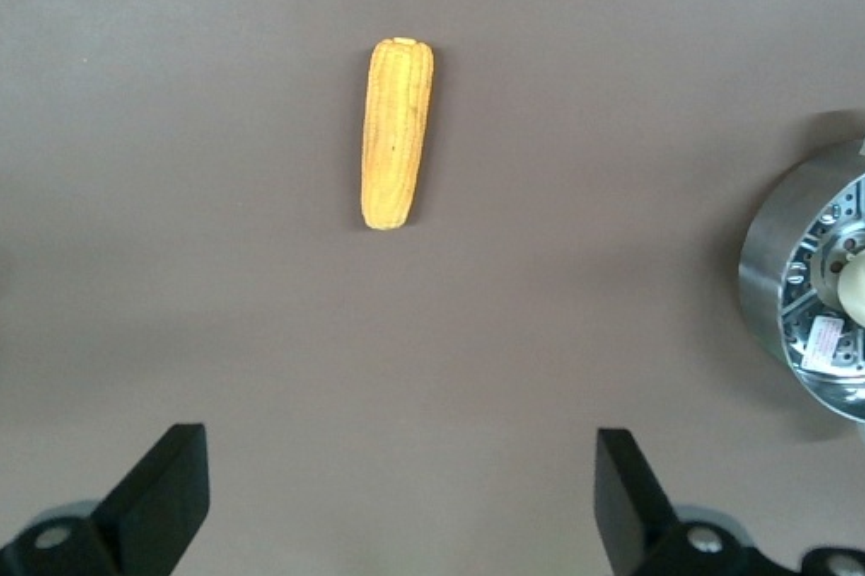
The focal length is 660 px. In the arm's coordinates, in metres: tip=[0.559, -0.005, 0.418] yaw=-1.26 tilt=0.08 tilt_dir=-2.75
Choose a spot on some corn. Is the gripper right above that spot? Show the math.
Corn: at (400, 77)
Going straight down, the gripper lands at: (430, 176)
Error right in the image ~ -0.021 m
Error up in the image ~ 0.085 m
Image right, in the arm's axes = (cos(yaw), sin(yaw)) = (cos(-1.26), sin(-1.26)) = (0.306, -0.952)
Image up, in the arm's axes = (-sin(yaw), cos(yaw)) = (0.952, 0.306)
Move = error right * image right + error up * image up = -0.021 * (0.306, -0.952) + 0.085 * (0.952, 0.306) = (0.074, 0.046) m
New position = tip + move = (0.559, -0.005) + (0.074, 0.046) = (0.633, 0.041) m
Length of the move = sqrt(0.074**2 + 0.046**2) = 0.087 m
Lined up (within 0.02 m)? 0.087 >= 0.02, so no
